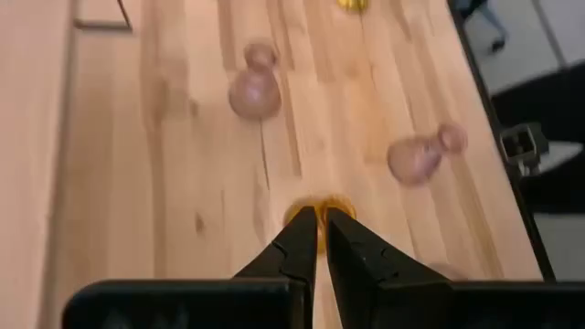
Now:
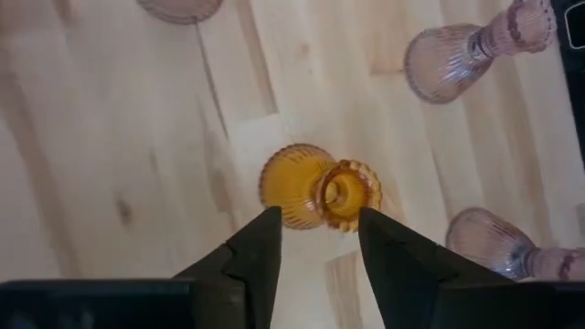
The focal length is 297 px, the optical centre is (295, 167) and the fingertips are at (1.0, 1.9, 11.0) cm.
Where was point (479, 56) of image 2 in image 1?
[431, 154]
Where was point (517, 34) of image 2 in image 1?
[444, 143]
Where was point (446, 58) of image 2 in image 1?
[413, 156]
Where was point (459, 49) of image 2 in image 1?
[419, 151]
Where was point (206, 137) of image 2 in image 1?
[255, 187]
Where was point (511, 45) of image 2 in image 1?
[442, 149]
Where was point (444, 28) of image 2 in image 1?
[414, 140]
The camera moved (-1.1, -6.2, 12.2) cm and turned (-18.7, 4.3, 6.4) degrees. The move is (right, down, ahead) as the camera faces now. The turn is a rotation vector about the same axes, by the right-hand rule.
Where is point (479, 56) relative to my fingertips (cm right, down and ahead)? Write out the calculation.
Same point in image 1: (431, 154)
Lens distortion: small
Without the rotation = (431, 154) rotated by (18.7, -4.3, -6.4) degrees = (406, 39)
Shift in x = 406 − 479 = -73 px
Pixels from centre = 406 − 295 = 111 px
Depth = (focal length × move right − pixels from centre × move ahead) / shift = (297 × (-1.1) − 111 × 12.2) / (-73) = (-326.7 − 1354.2) / (-73) = -1680.9 / (-73) = 23.0 cm
Right of the camera ≈ 14.5 cm
Down from the camera ≈ -8.7 cm
From the fingertips = (right, down, depth) − fingertips = (14.5, -8.7, 23.0) − (1.0, 1.9, 11.0) = (13.5, -10.6, 12.0) cm
Would closing now pinch that exact spot? no
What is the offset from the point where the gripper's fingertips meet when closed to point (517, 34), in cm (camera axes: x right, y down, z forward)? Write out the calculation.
Same point in image 1: (444, 143)
Lens distortion: small
Without the rotation = (444, 143) rotated by (18.7, -4.3, -6.4) degrees = (420, 25)
Shift in x = 420 − 517 = -97 px
Pixels from centre = 420 − 295 = 125 px
Depth = (focal length × move right − pixels from centre × move ahead) / shift = (297 × (-1.1) − 125 × 12.2) / (-97) = (-326.7 − 1525) / (-97) = -1851.7 / (-97) = 19.1 cm
Right of the camera ≈ 14.5 cm
Down from the camera ≈ -8.7 cm
From the fingertips = (right, down, depth) − fingertips = (14.5, -8.7, 19.1) − (1.0, 1.9, 11.0) = (13.5, -10.6, 8.1) cm
Would closing now pinch that exact spot? no
